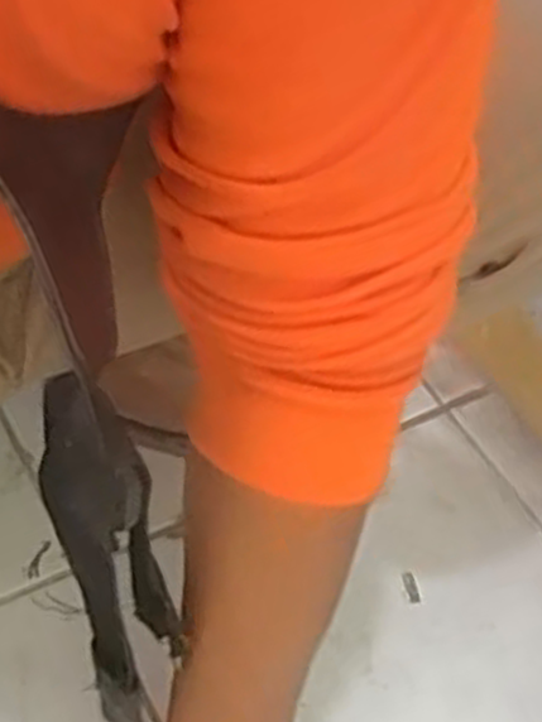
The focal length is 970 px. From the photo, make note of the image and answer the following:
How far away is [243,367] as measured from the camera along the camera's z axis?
34.5 centimetres

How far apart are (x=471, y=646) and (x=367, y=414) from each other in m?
0.33

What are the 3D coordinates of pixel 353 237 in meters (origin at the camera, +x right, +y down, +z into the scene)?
(0.025, -0.037, 0.299)

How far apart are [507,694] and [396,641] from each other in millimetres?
75

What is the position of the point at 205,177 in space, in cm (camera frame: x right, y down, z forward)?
(-2.0, -5.4, 29.6)

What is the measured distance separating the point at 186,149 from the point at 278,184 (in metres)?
0.03

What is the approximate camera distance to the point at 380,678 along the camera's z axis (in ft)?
1.92

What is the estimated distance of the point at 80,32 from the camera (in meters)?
0.24

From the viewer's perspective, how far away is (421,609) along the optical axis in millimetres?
618

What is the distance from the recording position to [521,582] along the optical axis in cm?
63.5

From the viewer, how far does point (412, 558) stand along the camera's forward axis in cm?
63.6

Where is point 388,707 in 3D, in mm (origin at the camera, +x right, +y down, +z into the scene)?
(71, 212, 575)

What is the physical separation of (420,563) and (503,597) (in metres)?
0.06

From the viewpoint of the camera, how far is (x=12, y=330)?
48.8 cm

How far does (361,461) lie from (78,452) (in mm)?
102

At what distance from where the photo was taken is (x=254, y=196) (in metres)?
0.29

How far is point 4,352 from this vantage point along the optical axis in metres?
0.49

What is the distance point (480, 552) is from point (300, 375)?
35.6 cm
